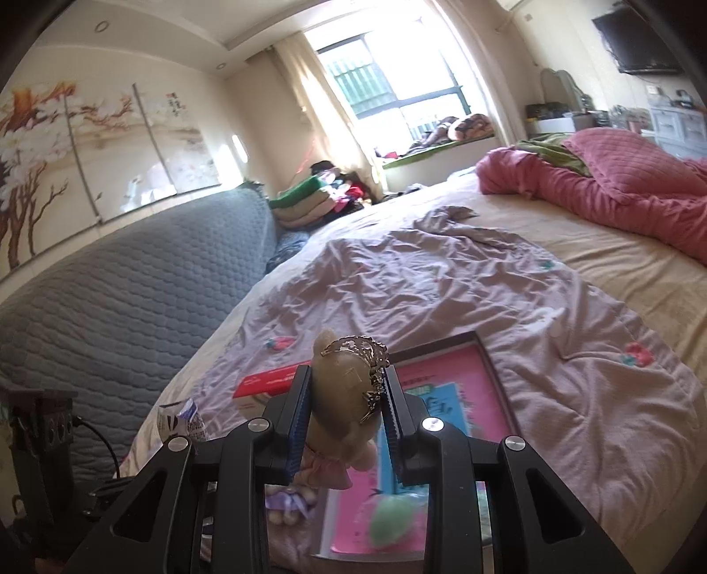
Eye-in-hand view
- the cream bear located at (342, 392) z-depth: 107 mm.
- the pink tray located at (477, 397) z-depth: 313 mm.
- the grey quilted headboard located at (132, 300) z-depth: 720 mm.
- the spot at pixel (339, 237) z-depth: 1440 mm.
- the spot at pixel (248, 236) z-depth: 1532 mm.
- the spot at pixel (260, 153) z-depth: 2659 mm.
